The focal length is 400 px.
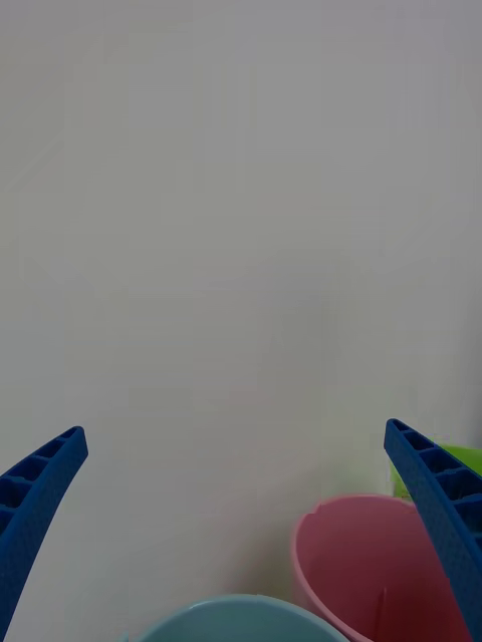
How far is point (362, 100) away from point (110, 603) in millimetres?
520

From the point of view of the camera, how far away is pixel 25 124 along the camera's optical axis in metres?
0.230

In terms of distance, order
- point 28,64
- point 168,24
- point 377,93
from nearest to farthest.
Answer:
1. point 28,64
2. point 168,24
3. point 377,93

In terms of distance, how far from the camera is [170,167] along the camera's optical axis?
0.290 metres

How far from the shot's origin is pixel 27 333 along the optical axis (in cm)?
24.3

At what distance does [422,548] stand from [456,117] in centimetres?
53.0

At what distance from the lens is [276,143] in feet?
1.149

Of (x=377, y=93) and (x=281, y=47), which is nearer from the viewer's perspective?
(x=281, y=47)

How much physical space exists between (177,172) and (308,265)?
0.541 feet

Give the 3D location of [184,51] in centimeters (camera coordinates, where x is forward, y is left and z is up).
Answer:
(28.4, 4.0, 19.7)

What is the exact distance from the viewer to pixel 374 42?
1.340ft

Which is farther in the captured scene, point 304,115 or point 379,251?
point 379,251

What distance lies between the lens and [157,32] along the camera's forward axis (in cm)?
27.0

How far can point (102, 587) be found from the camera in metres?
0.298

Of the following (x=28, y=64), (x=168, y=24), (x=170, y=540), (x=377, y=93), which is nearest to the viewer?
(x=28, y=64)

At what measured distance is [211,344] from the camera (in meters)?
0.330

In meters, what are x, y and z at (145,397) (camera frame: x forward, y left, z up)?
(0.297, 0.071, -0.056)

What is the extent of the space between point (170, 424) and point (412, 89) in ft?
1.524

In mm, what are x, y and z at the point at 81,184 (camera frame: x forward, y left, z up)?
(253, 102, 90)

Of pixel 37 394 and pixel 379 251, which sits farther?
pixel 379 251

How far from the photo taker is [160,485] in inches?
12.48

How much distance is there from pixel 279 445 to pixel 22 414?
0.250 metres

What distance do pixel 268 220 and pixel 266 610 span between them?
0.301 m
